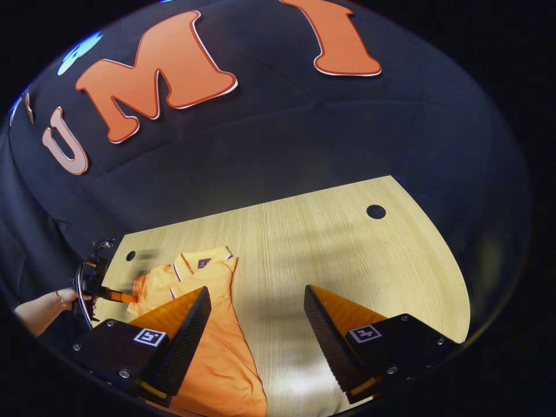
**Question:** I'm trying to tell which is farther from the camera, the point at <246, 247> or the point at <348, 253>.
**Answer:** The point at <246, 247>, I'd say.

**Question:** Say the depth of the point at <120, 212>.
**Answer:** It's roughly 51.9 centimeters from the lens.

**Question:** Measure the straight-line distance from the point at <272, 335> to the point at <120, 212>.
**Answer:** Estimated: 68.9 centimeters.

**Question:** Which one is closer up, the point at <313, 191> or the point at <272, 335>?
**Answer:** Pretty sure it's the point at <272, 335>.

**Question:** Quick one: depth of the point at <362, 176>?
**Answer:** Somewhere near 50.1 centimeters.

